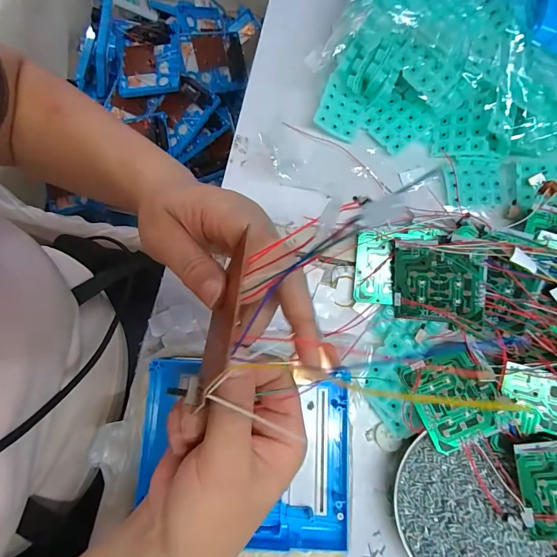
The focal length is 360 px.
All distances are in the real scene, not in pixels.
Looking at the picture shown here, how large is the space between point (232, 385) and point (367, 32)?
33.6 centimetres

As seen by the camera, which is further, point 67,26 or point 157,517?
point 67,26

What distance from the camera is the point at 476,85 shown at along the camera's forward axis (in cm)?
32.9

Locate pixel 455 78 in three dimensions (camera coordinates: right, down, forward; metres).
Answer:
(0.165, -0.187, 0.331)

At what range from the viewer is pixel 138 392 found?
29.9 centimetres

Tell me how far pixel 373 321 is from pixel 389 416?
0.277 feet

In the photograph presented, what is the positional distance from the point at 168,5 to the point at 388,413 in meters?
1.132

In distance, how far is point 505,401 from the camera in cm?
30.1

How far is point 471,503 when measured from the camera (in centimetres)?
29.8

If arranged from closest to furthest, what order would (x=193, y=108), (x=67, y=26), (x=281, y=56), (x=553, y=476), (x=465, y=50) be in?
(x=553, y=476)
(x=465, y=50)
(x=281, y=56)
(x=193, y=108)
(x=67, y=26)

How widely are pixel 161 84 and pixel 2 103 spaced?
0.565 m

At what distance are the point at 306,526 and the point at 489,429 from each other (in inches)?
6.51

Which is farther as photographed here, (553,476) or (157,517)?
(553,476)

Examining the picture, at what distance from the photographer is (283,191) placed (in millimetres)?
363

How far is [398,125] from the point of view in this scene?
1.195 ft

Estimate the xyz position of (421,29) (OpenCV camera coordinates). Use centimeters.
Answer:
(12.8, -22.3, 31.6)

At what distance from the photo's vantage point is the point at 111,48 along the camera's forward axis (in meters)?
0.774

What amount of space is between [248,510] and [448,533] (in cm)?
21.1

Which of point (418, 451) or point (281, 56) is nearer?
point (418, 451)

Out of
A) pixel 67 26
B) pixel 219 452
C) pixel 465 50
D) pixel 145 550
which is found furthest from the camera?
pixel 67 26

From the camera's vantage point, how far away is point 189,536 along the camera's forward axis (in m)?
0.167

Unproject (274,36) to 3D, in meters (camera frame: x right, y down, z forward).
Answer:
(-0.005, -0.286, 0.412)

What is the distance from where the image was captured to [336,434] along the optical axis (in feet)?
0.981
